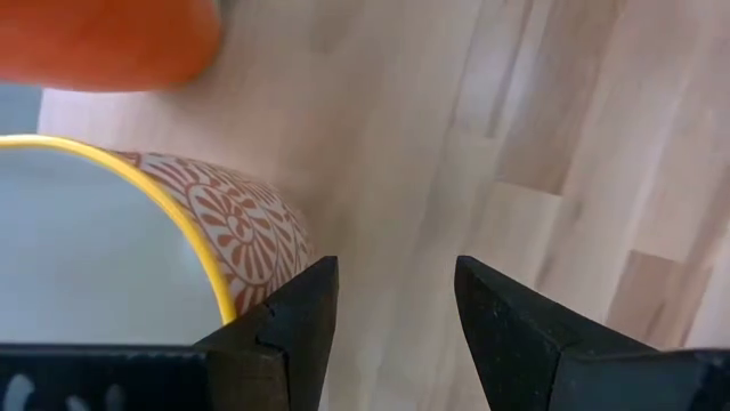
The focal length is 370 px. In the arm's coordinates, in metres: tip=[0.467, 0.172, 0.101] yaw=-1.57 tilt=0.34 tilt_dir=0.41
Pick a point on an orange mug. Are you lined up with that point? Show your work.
Orange mug: at (103, 41)
Going straight down, the gripper lands at: (408, 245)
Offset right in the picture ≈ -0.088 m
Offset up in the picture ≈ 0.069 m
Picture right, in the arm's axes = (cos(yaw), sin(yaw)) = (cos(-1.57), sin(-1.57)) = (0.001, -1.000)
Picture up, in the arm's axes = (-sin(yaw), cos(yaw)) = (1.000, 0.001)
Move = offset right · picture right + offset up · picture up = -0.088 · (0.001, -1.000) + 0.069 · (1.000, 0.001) = (0.069, 0.088) m
New position = tip + move = (0.467, 0.172) + (0.069, 0.088) = (0.536, 0.260) m
Distance to move = √(0.069² + 0.088²) = 0.112 m
Lined up (within 0.02 m)? 0.112 ≥ 0.02, so no
